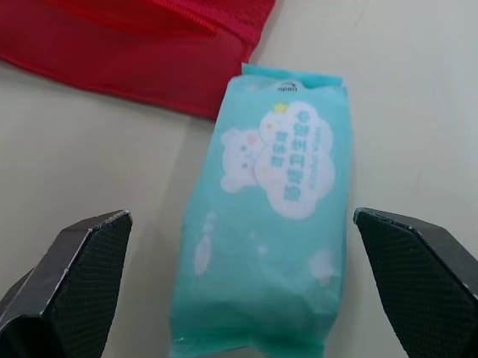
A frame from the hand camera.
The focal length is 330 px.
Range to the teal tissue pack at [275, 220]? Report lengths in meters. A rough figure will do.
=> The depth is 0.09 m.
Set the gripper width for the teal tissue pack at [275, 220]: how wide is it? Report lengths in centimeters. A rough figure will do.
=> It's about 5 cm across.
